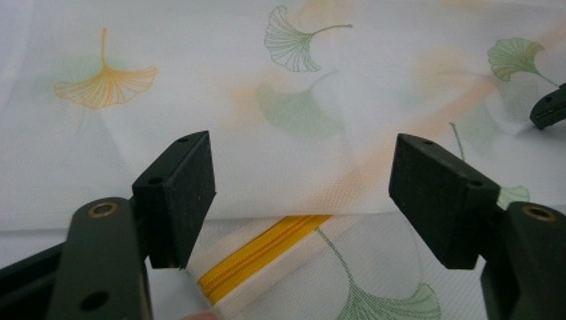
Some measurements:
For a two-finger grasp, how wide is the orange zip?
1.2 centimeters
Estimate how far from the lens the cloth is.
16.3 centimeters
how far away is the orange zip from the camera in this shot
12.4 centimeters
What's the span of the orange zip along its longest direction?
5.5 centimeters
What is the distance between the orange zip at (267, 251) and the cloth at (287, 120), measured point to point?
7.3 centimeters
